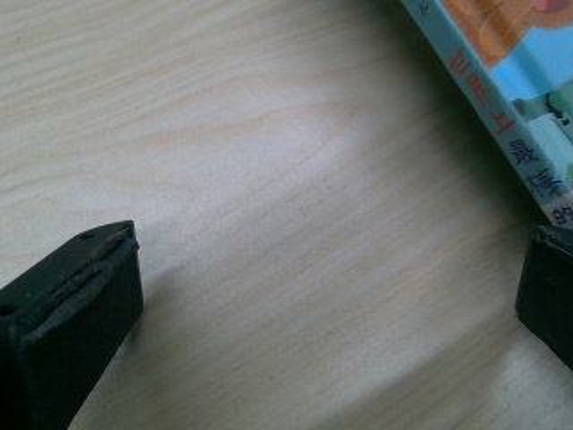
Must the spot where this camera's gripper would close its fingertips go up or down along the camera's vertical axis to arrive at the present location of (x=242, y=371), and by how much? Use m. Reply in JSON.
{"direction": "down", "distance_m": 0.031}

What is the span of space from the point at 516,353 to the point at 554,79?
0.249ft

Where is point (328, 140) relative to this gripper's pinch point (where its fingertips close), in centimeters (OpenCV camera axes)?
(0.1, -3.1, 0.8)

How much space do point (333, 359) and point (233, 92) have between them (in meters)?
0.087

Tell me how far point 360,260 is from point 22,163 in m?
0.103

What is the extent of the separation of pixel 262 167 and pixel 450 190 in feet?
0.187

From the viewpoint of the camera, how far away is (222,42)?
0.447ft

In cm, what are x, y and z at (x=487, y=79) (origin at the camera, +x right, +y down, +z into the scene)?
(5.4, -3.6, 10.3)

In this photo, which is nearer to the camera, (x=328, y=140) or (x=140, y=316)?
(x=140, y=316)

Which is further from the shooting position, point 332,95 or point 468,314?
point 332,95

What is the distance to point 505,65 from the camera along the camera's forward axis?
0.107m

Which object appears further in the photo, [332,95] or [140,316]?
[332,95]

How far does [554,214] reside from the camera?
87 mm

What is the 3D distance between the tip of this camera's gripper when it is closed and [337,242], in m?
0.006

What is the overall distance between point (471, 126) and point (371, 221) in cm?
4.9

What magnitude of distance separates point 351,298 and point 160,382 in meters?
0.052

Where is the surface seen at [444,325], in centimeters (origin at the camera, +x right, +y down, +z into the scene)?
(4.1, 2.9, 10.0)

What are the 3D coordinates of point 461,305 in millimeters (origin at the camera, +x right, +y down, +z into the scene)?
(47, 24, 102)

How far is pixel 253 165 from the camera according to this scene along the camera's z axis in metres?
0.117

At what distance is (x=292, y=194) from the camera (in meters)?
0.114

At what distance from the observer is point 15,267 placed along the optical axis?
104mm

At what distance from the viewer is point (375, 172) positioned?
4.62 inches

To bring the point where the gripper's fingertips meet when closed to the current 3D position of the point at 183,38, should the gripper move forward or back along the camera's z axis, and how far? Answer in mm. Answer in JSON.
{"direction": "forward", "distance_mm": 23}

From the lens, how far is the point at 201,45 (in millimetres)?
135

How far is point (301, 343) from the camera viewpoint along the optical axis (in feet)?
0.321
